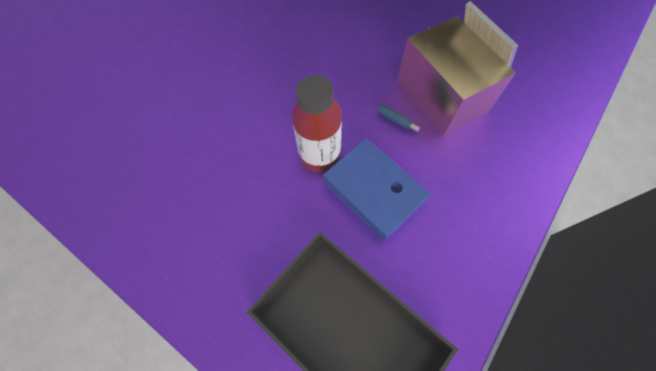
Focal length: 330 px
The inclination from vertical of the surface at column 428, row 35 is 90 deg.
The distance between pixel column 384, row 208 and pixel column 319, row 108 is 11.5 centimetres.
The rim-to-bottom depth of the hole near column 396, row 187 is 1.0 centimetres.
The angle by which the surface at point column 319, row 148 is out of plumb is 0 deg.
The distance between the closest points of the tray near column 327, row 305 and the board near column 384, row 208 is 3.9 centimetres.
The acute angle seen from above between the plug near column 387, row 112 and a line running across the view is 36 deg.
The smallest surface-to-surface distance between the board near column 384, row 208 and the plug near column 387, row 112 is 4.4 centimetres.
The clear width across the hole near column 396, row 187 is 1.2 centimetres.
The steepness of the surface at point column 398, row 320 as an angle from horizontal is 0 deg.
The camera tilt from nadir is 24 deg.
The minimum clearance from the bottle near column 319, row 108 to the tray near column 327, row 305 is 7.4 centimetres.
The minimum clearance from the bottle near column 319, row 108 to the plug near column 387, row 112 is 6.2 centimetres.
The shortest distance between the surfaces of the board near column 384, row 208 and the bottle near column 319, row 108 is 0.6 centimetres.
